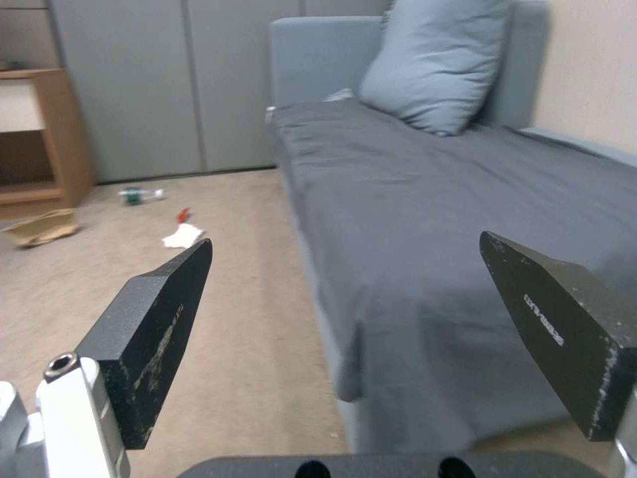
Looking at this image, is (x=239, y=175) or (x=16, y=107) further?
(x=239, y=175)

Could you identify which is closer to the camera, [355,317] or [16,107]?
[355,317]

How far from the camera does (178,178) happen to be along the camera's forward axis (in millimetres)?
1673

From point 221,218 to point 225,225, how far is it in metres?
0.07

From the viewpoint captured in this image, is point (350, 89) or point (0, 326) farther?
point (350, 89)

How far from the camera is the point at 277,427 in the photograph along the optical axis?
60.4 cm

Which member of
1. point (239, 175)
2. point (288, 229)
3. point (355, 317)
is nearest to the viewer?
point (355, 317)

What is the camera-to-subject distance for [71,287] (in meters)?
0.94

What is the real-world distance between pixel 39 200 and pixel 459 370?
5.523 ft

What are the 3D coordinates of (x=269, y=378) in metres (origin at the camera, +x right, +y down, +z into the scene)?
(-0.107, 0.225, 0.690)

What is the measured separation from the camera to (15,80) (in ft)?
3.96

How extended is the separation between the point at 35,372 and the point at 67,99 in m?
1.14

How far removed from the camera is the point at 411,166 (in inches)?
27.03

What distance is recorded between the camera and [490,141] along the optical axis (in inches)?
33.42

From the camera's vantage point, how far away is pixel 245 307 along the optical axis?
2.870ft

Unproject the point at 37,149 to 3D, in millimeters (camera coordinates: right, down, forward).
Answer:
(-1285, -303, 1451)

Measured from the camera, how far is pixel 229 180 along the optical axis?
1.63 metres

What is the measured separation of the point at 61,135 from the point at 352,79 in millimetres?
1310

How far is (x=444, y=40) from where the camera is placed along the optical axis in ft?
3.26

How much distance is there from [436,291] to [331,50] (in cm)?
135.7

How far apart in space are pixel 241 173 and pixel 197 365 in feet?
3.68

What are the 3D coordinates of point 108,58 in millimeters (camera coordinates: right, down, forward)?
(-987, -630, 1490)

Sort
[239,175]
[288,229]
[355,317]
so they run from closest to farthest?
1. [355,317]
2. [288,229]
3. [239,175]
